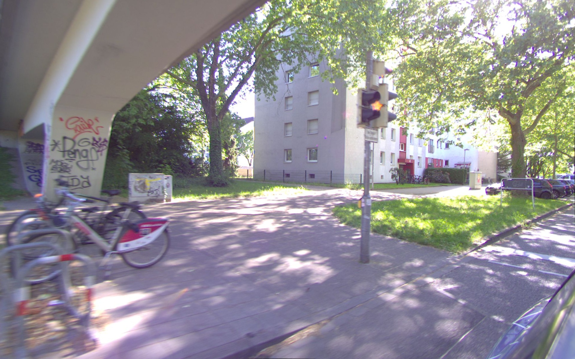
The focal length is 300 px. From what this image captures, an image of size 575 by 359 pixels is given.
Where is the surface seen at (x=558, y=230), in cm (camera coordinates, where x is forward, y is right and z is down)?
(861, 794, 152)

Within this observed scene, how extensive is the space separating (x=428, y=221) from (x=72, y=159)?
37.2ft

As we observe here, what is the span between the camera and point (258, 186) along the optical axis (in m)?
18.3

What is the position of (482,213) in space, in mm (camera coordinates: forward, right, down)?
(10058, 6740, 1228)

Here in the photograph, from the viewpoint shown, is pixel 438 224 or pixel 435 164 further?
pixel 435 164

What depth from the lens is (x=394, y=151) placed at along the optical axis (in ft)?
112

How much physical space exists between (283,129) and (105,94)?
24.8 meters

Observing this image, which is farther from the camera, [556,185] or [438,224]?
[556,185]

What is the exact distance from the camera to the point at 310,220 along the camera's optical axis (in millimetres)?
8285

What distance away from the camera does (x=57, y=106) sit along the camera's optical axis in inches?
343

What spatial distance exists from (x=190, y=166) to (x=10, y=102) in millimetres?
14144

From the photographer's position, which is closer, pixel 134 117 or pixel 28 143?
pixel 28 143

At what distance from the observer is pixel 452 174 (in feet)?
128

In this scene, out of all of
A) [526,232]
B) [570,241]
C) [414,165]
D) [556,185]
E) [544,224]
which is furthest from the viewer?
[414,165]

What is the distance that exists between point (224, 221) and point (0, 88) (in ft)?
33.1

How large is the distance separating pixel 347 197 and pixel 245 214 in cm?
753

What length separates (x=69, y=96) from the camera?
8192 mm

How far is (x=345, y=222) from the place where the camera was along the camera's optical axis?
8.15 metres

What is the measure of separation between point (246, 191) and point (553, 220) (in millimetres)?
12329

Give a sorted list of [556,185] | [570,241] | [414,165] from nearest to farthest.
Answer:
[570,241] → [556,185] → [414,165]

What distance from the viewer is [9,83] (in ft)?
33.7

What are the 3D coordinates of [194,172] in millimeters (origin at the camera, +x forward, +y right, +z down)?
(24864, -7438, -307)

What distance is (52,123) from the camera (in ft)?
29.6
